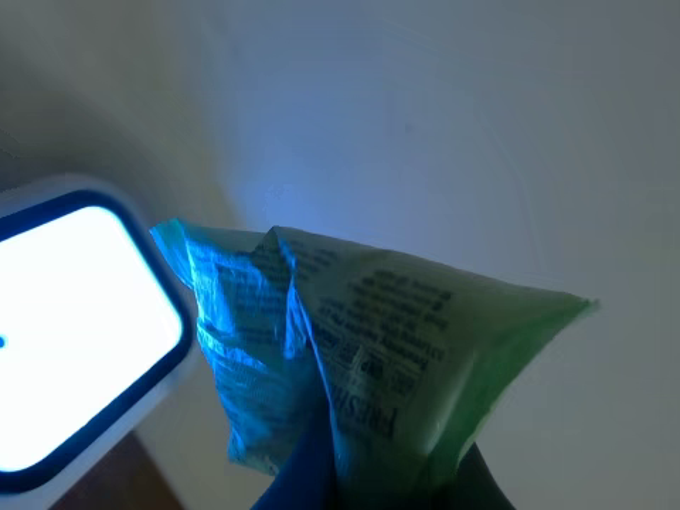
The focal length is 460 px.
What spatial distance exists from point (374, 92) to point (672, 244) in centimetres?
15.0

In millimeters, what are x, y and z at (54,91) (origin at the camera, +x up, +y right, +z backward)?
(75, -130, -219)

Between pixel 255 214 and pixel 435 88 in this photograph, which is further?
pixel 255 214

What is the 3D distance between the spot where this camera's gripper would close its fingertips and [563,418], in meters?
0.180

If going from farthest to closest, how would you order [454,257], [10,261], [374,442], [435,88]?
1. [454,257]
2. [435,88]
3. [10,261]
4. [374,442]

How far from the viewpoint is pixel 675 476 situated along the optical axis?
0.750ft

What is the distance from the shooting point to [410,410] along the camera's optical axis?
65 millimetres

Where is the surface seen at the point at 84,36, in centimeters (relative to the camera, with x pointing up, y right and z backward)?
(9.6, -11.2, -21.0)

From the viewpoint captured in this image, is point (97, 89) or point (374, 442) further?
point (97, 89)

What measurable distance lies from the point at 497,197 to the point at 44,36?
0.214 m

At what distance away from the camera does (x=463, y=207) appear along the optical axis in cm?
20.6

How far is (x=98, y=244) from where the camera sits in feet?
0.572

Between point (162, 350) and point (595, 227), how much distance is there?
7.53 inches

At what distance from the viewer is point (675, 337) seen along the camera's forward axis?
0.679 feet

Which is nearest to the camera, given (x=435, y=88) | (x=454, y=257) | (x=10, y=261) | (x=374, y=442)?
(x=374, y=442)

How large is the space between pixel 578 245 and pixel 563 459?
119 millimetres

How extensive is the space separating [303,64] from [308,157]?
1.56 inches

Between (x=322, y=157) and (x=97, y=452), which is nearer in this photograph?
(x=97, y=452)

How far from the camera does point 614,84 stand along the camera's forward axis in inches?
7.12

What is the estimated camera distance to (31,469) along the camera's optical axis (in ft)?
0.462

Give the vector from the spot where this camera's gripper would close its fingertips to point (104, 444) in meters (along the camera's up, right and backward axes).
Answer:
(-0.028, -0.086, -0.065)

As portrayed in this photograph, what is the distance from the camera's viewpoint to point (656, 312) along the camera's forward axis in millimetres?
205

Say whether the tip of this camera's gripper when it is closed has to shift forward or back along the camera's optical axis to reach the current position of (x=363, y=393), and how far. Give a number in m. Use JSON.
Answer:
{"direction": "back", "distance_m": 0.024}

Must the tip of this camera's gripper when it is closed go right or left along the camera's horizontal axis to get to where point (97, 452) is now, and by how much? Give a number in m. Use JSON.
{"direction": "left", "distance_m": 0.087}

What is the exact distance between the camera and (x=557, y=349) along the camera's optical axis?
21.9cm

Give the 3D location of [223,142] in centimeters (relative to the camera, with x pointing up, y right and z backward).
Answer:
(5.1, -5.3, -21.5)

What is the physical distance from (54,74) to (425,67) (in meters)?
0.167
